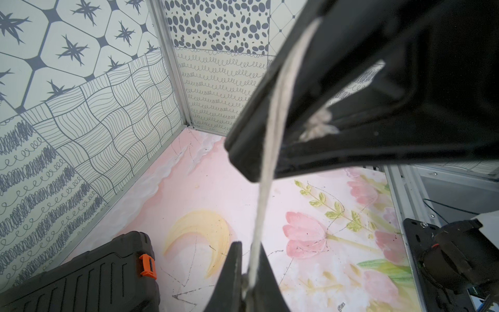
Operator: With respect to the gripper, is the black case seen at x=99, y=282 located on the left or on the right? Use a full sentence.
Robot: With the gripper as reference, the black case seen at x=99, y=282 sits to the left.
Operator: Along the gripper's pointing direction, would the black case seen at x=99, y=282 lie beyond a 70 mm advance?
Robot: Yes.
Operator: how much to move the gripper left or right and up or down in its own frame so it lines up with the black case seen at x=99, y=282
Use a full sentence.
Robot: To line the gripper up with the black case seen at x=99, y=282 in its own frame, it should move 243 mm to the left and 223 mm down.
